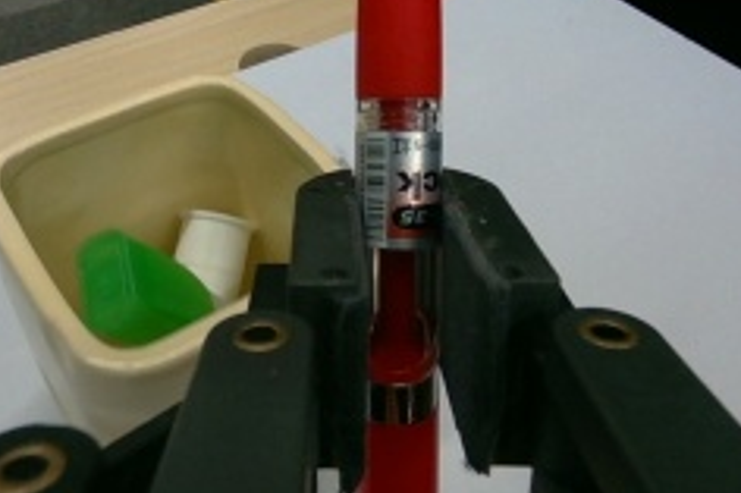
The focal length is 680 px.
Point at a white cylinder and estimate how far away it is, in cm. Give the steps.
Position in the image: (215, 252)
Endpoints: (178, 250), (243, 264)
Size in pixels = √((243 - 178)² + (264 - 250)²) = 66 px
Actual size ≈ 2.1 cm
Depth = focal length × actual size / size in pixels = 680 × 2.1 / 66 = 21.6 cm
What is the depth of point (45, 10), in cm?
162.5
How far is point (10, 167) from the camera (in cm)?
17.7
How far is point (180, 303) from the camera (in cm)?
15.9
